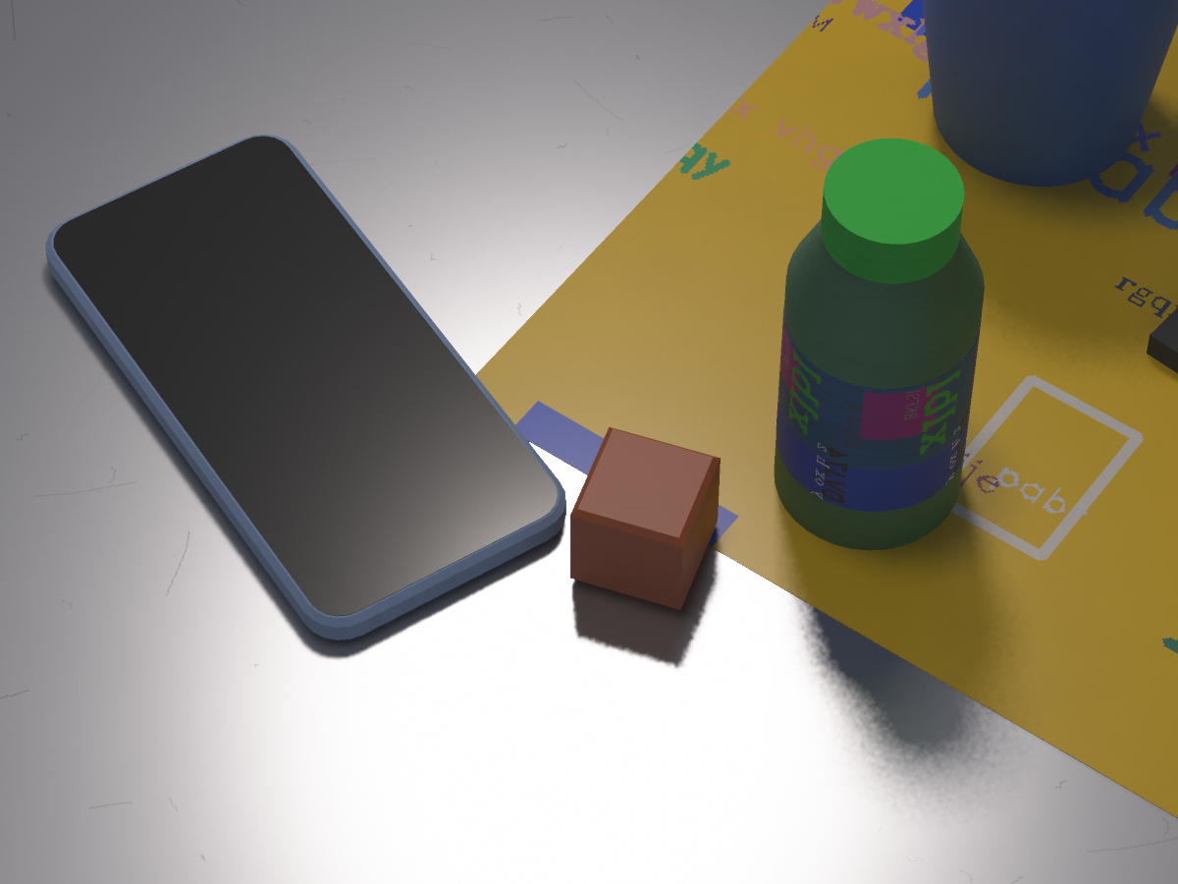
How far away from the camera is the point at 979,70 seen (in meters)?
0.950

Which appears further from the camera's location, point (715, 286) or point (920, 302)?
point (715, 286)

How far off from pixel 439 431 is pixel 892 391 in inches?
4.58

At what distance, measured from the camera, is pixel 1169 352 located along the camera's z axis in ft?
3.095

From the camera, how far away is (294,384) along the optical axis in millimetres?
934

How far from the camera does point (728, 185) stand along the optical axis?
983 millimetres

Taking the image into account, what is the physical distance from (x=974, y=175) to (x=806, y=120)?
0.147 feet

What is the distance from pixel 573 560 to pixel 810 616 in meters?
0.055

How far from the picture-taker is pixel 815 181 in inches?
38.71

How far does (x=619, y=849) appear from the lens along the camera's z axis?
0.866m

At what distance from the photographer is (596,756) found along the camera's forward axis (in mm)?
880

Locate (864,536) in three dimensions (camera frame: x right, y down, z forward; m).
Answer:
(0.063, 0.022, 0.911)

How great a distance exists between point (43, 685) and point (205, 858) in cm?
6.0

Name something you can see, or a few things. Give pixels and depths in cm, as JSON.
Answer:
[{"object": "bottle", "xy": [879, 351], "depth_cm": 85.9}]

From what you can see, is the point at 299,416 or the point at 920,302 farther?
the point at 299,416

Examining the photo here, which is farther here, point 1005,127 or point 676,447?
point 1005,127

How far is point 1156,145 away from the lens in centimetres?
99.1

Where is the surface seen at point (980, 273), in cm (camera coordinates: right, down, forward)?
(8.6, -3.7, 87.2)
